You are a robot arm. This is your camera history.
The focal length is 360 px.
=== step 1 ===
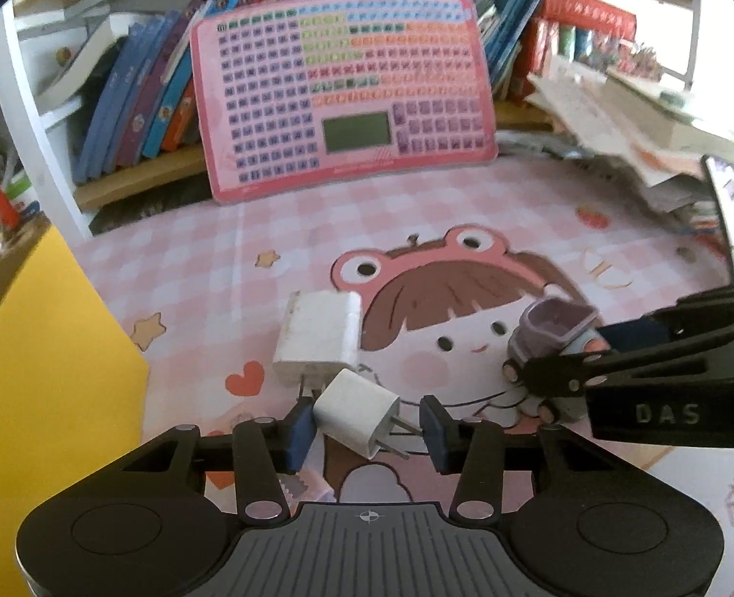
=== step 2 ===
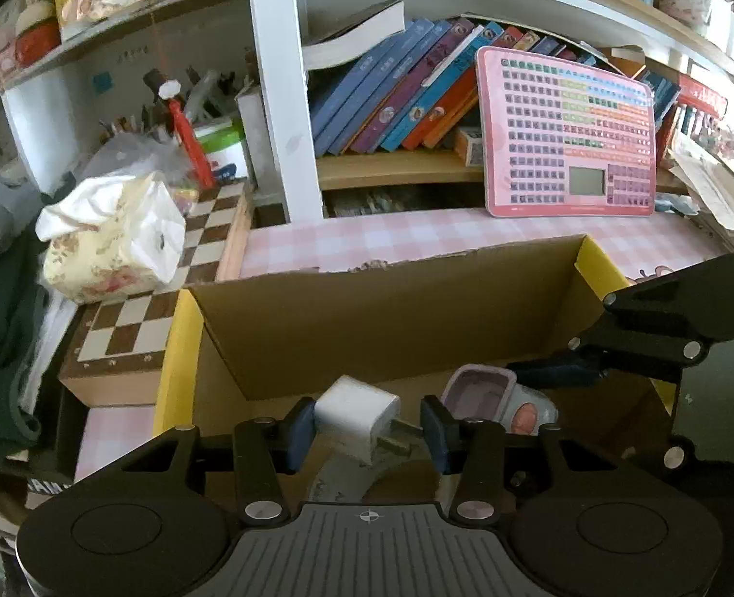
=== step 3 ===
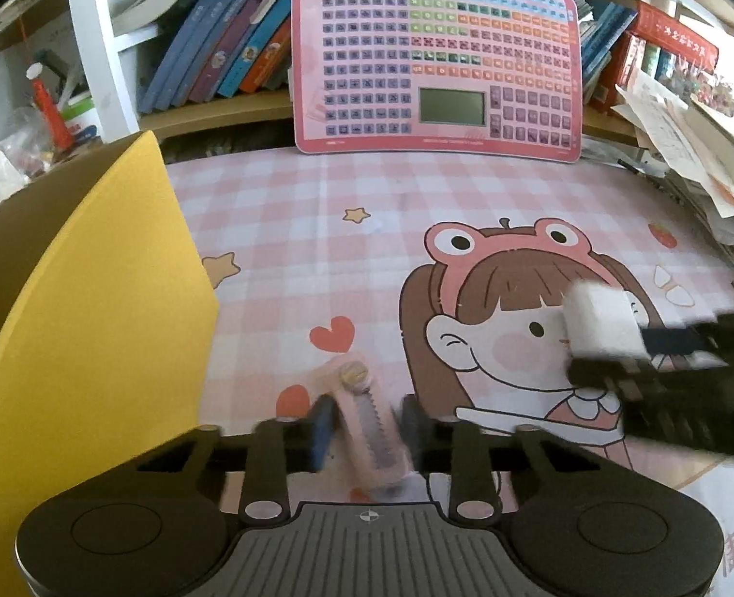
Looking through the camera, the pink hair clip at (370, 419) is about 13.7cm away.
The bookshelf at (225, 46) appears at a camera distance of 33.3cm.
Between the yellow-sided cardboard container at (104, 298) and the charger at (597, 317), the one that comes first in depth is the yellow-sided cardboard container.
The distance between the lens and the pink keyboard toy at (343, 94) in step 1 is 32.9cm.
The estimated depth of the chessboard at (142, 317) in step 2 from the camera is 25.4cm.
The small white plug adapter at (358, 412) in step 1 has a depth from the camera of 13.6cm.
